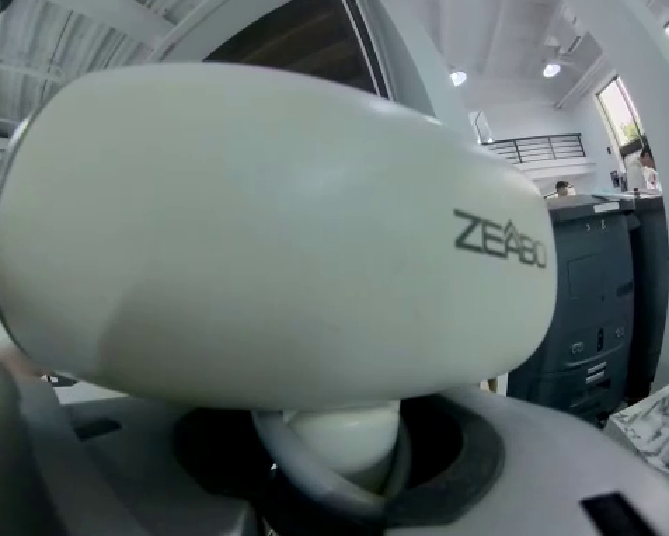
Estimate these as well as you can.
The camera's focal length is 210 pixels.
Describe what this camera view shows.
A large, smooth off-white object with dark lettering fills most of the view, right in front of the camera. Behind it is a bright white room with ceiling lights, an upper level with a dark railing, and big dark cases on the right. Parts of two people can be seen in the background near the right edge.
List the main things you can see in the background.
Dark cases, a railing, ceiling lights, a window, people
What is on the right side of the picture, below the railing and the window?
Large dark gray hard cases
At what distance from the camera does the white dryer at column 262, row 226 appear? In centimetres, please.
I'd estimate 3.5 centimetres.
